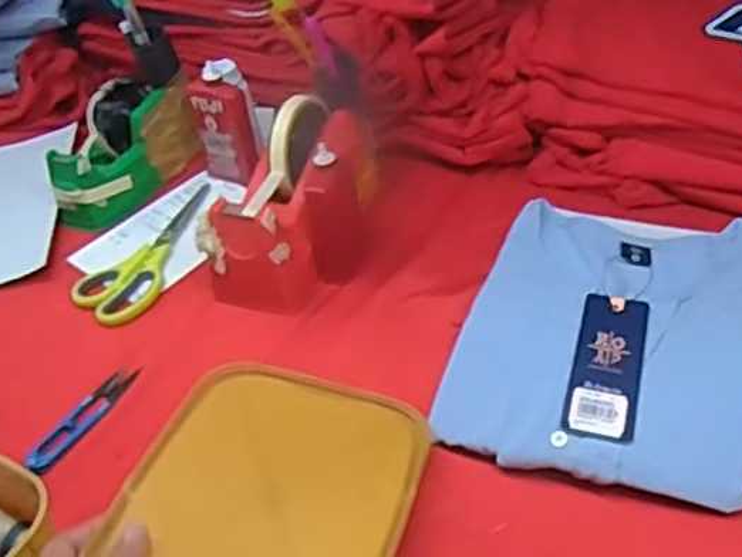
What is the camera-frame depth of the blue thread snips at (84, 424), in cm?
63.2
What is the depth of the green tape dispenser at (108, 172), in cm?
83.2
